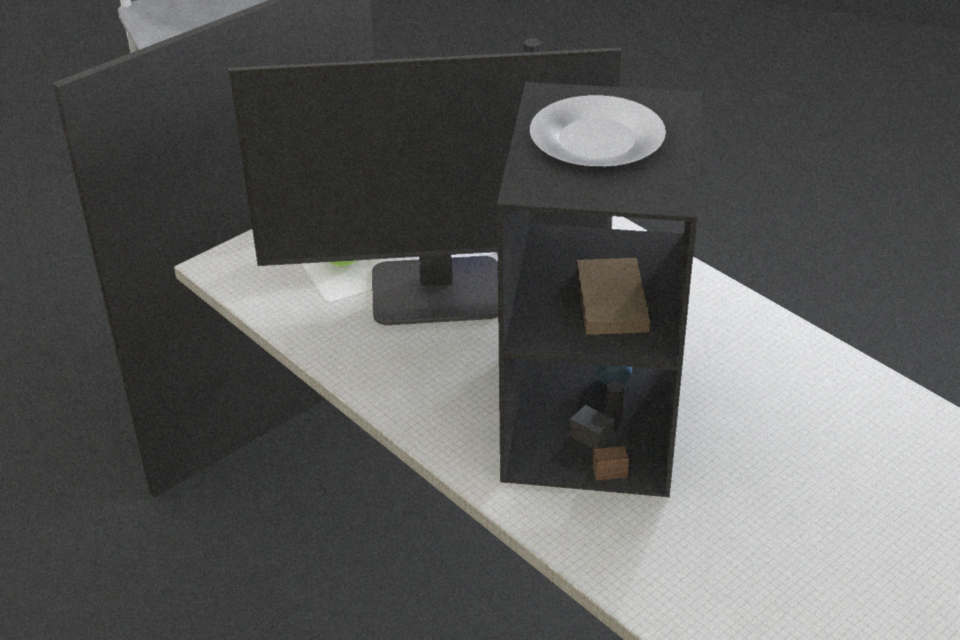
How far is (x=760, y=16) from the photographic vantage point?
4886 mm

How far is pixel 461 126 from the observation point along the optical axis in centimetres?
217.8

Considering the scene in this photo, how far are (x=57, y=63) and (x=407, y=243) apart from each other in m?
2.83

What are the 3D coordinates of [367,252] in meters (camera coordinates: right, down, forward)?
(-0.187, -0.112, 2.316)

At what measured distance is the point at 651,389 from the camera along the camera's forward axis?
2.17 metres

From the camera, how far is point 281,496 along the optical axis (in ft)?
10.25

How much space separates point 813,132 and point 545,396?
7.915 feet

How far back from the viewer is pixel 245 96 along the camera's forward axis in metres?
2.12

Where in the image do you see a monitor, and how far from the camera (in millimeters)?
(396, 168), 2217 millimeters

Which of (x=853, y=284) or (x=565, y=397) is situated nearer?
(x=565, y=397)

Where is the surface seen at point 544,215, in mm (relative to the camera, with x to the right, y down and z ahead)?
(106, -172, 2296)

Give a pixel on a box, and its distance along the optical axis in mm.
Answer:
(612, 296), 1931 mm

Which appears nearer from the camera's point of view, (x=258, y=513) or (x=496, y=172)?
(x=496, y=172)

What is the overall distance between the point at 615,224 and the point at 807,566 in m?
0.84

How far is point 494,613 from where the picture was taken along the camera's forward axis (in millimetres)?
2857

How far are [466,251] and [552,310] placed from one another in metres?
0.42

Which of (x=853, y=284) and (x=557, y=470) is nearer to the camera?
(x=557, y=470)

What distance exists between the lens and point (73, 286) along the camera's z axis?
374.1 centimetres

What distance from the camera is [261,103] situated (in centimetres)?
212.6
